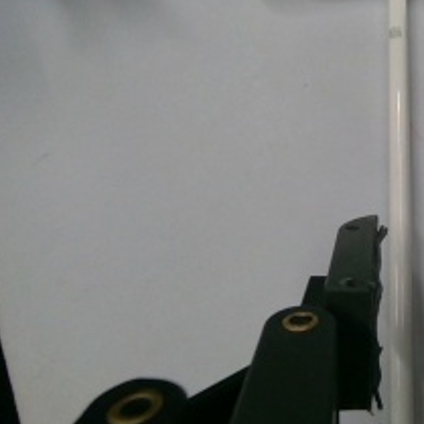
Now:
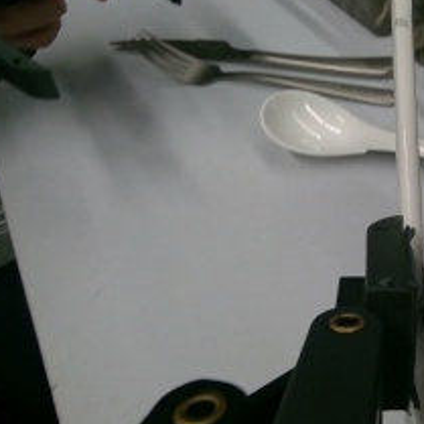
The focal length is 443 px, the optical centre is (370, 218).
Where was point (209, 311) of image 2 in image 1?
[186, 173]
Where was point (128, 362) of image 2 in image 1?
[82, 234]
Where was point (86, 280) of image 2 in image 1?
[34, 140]
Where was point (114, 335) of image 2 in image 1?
[66, 203]
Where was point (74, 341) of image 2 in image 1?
[16, 211]
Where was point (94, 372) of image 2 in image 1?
[39, 246]
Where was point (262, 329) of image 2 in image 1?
[253, 194]
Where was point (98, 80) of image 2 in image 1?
out of view
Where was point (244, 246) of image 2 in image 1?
[232, 95]
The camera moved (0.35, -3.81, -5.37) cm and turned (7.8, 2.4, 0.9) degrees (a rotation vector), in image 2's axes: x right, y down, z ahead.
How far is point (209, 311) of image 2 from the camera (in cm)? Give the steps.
Same point in image 1: (186, 173)
Lens distortion: small
Without the rotation = (186, 173) rotated by (-7.8, -2.4, -0.9) degrees = (164, 236)
Parallax in y = 236 - 311 = -75 px
Pixels from centre = 236 - 218 = 18 px
Depth = (focal length * move down - pixels from centre * move ahead) / parallax = (443 * (-3.81) - 18 * (-5.37)) / (-75) = (-1687.83 - (-96.66)) / (-75) = -1591.17 / (-75) = 21.2 cm
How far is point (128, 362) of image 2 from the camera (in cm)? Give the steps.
Same point in image 1: (82, 234)
Lens distortion: small
Without the rotation = (82, 234) rotated by (-7.8, -2.4, -0.9) degrees = (51, 301)
Parallax in x = 51 - 128 = -77 px
Pixels from centre = 51 - 370 = -319 px
Depth = (focal length * move right - pixels from centre * move ahead) / parallax = (443 * 0.35 - (-319) * (-5.37)) / (-77) = (155.05 - 1713.03) / (-77) = -1557.98 / (-77) = 20.2 cm
